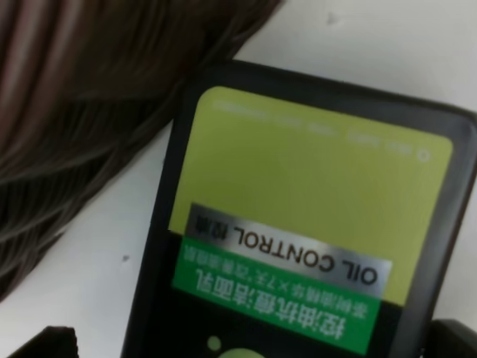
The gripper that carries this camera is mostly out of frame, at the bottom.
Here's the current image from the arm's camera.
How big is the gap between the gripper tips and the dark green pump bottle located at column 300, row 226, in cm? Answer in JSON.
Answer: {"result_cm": 3.5}
